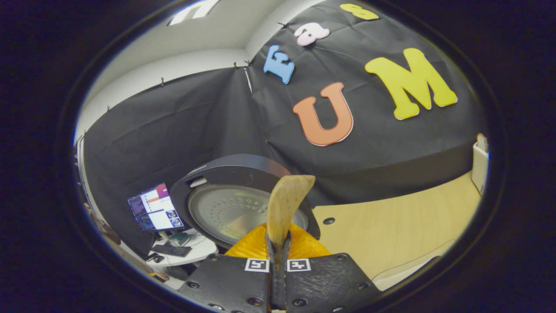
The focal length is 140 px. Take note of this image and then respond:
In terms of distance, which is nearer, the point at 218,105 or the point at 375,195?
the point at 375,195

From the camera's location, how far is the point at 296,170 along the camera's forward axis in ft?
3.084

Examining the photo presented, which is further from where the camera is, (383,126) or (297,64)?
(297,64)

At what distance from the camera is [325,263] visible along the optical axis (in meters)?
0.062

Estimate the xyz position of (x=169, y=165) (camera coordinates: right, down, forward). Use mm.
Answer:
(-884, -28, 933)

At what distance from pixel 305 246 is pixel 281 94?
97.9cm

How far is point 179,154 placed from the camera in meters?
0.955

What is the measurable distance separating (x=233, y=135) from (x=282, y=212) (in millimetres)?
1057

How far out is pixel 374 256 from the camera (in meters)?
0.244

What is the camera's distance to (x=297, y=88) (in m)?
0.732

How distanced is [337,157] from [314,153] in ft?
0.481

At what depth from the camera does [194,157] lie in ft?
3.206

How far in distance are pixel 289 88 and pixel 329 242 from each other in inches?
37.48

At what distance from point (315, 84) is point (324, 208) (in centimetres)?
74.7

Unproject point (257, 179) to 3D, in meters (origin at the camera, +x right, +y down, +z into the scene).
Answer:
(-0.019, 0.012, 0.144)

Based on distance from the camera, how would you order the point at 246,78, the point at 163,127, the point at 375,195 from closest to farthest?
the point at 375,195 → the point at 163,127 → the point at 246,78

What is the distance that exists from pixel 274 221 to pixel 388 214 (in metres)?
0.525

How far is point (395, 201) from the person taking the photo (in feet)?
1.382

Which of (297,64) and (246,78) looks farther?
(246,78)

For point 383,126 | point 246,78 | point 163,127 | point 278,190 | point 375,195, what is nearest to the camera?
point 278,190

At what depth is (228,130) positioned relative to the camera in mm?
1036

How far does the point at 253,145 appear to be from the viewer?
108.3cm

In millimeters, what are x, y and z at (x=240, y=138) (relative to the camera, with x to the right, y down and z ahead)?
(-275, -262, 1060)
